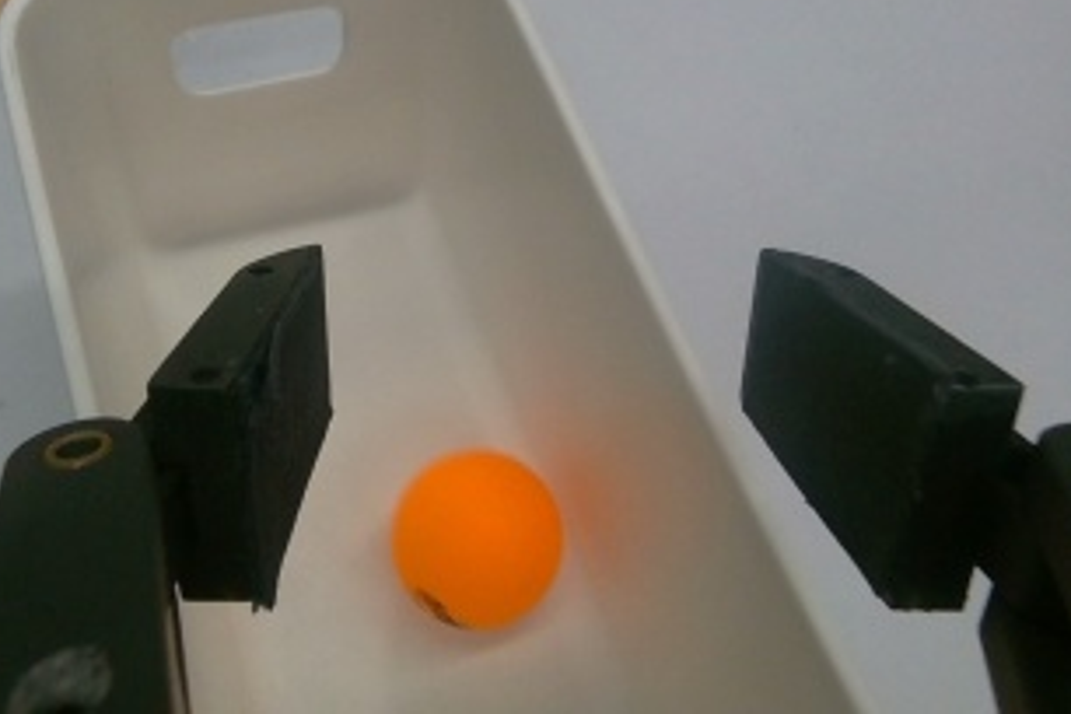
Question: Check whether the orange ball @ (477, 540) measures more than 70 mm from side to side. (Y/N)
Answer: N

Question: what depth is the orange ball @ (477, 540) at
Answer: Maybe 187 mm.

